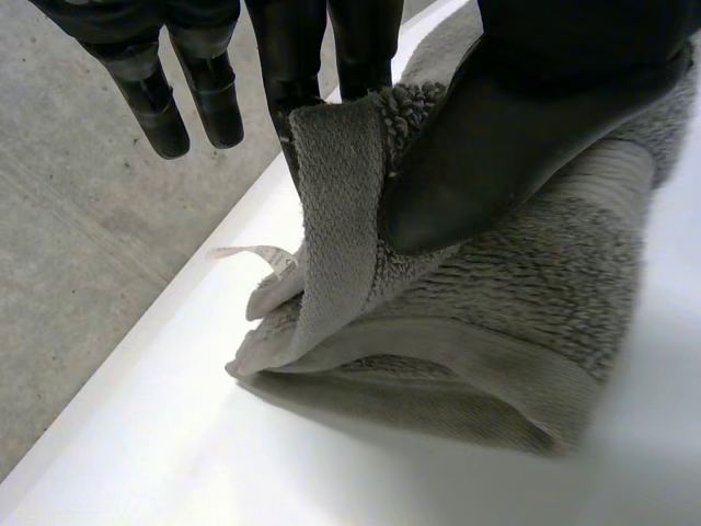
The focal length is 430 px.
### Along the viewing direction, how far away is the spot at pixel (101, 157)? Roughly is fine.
Roughly 59 cm from the viewpoint.

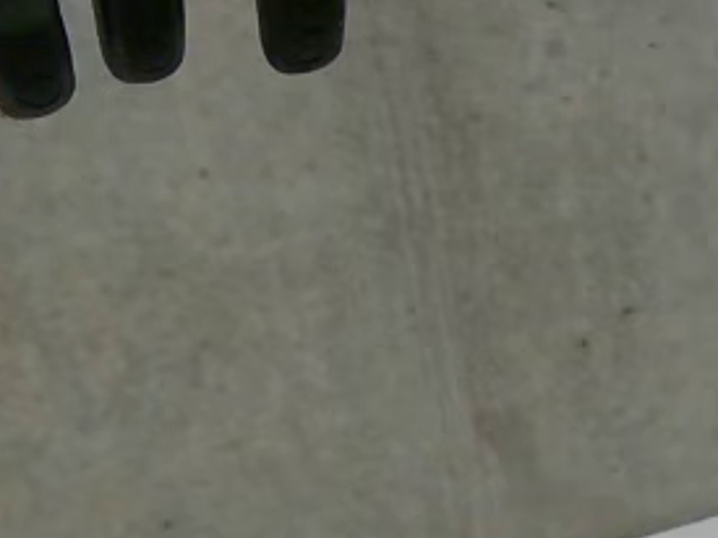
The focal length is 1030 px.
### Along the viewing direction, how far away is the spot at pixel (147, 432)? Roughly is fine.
Roughly 65 cm from the viewpoint.

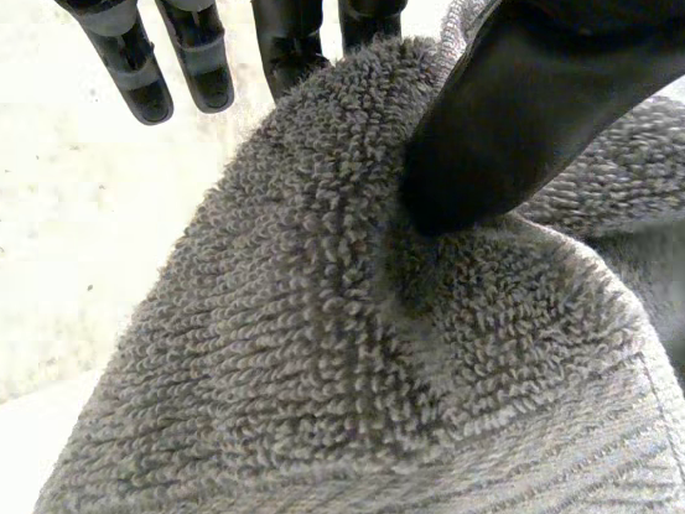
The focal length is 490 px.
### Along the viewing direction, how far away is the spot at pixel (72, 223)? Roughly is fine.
Roughly 57 cm from the viewpoint.

